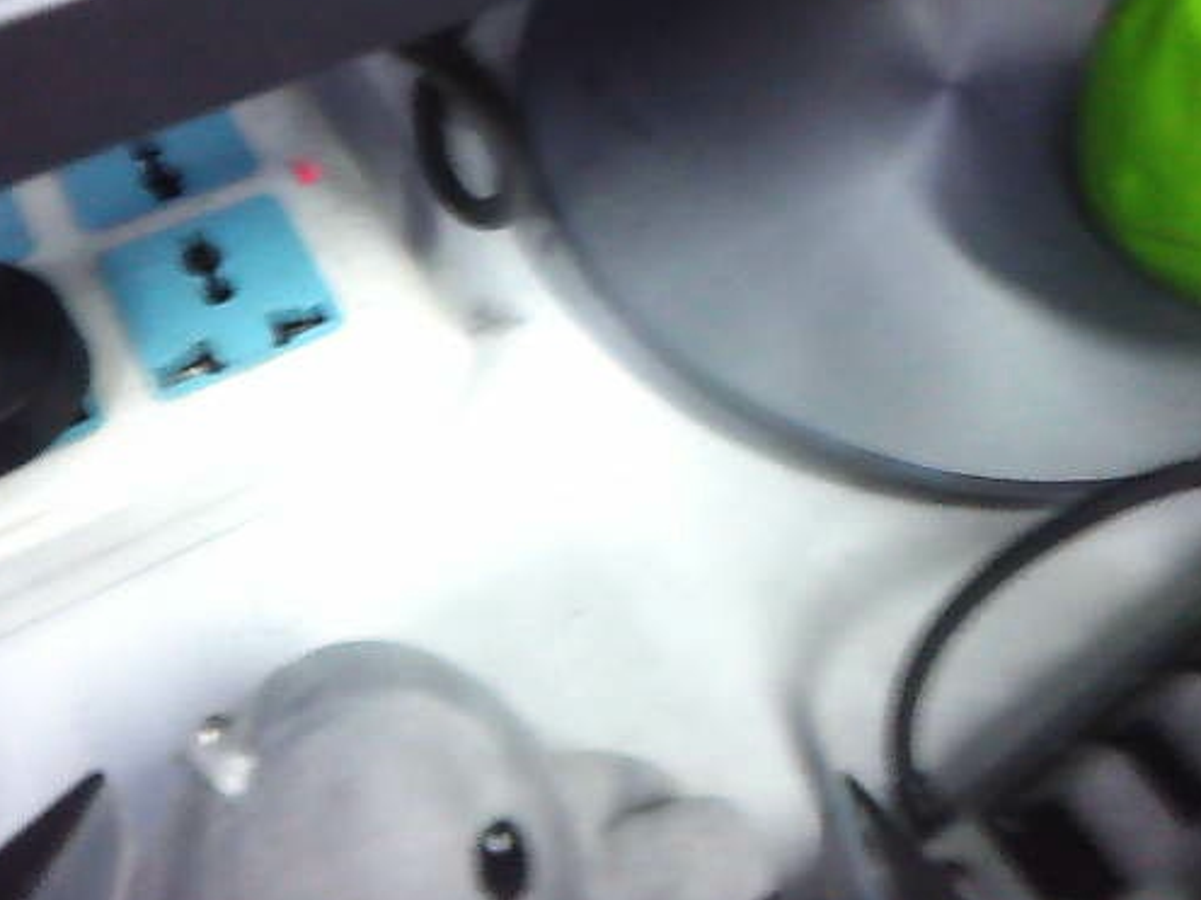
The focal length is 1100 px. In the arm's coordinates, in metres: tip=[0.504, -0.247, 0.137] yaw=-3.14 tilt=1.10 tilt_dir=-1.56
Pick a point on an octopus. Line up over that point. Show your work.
Octopus: pixel (420, 809)
Going straight down, the gripper lands at: (492, 860)
Offset right in the picture ≈ -0.008 m
Offset up in the picture ≈ 0.004 m
Picture right, in the arm's axes = (cos(yaw), sin(yaw)) = (cos(-3.14), sin(-3.14)) = (-1.000, -0.002)
Picture up, in the arm's axes = (-sin(yaw), cos(yaw)) = (0.002, -1.000)
Move = offset right * picture right + offset up * picture up = -0.008 * (-1.000, -0.002) + 0.004 * (0.002, -1.000) = (0.008, -0.004) m
Goal = tip + move = (0.504, -0.247) + (0.008, -0.004) = (0.512, -0.251) m
Length of the move = sqrt(0.008^2 + (-0.004)^2) = 0.009 m
Lined up to begin with (within 0.02 m)? 0.009 < 0.02, so yes
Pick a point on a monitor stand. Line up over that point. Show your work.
Monitor stand: pixel (868, 252)
Going straight down, the gripper lands at: (492, 860)
Offset right in the picture ≈ 0.068 m
Offset up in the picture ≈ 0.126 m
Picture right, in the arm's axes = (cos(yaw), sin(yaw)) = (cos(-3.14), sin(-3.14)) = (-1.000, -0.002)
Picture up, in the arm's axes = (-sin(yaw), cos(yaw)) = (0.002, -1.000)
Move = offset right * picture right + offset up * picture up = 0.068 * (-1.000, -0.002) + 0.126 * (0.002, -1.000) = (-0.068, -0.126) m
Goal = tip + move = (0.504, -0.247) + (-0.068, -0.126) = (0.436, -0.373) m
Length of the move = sqrt((-0.068)^2 + (-0.126)^2) = 0.143 m
Lined up to begin with (within 0.02 m)? 0.143 >= 0.02, so no
